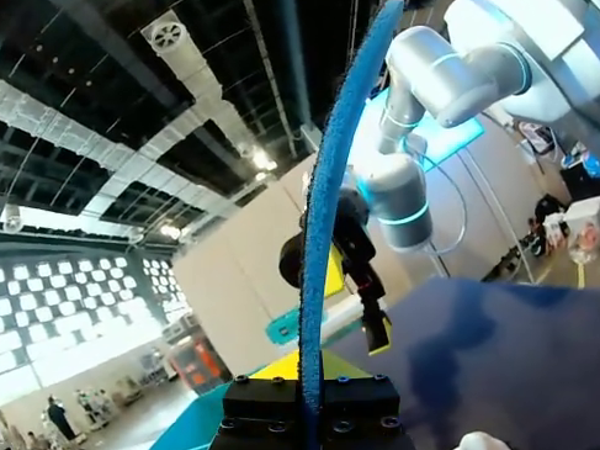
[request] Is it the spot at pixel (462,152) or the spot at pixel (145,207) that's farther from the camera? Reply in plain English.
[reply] That's the spot at pixel (145,207).
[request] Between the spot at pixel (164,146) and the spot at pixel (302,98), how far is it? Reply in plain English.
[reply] Roughly 3.66 metres in a straight line.
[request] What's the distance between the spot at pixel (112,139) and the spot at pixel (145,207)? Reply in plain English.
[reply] Estimated: 3.15 metres.
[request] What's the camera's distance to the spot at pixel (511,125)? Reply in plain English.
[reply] Close to 2.05 metres.
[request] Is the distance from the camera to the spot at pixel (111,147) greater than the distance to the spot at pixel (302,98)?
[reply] No.
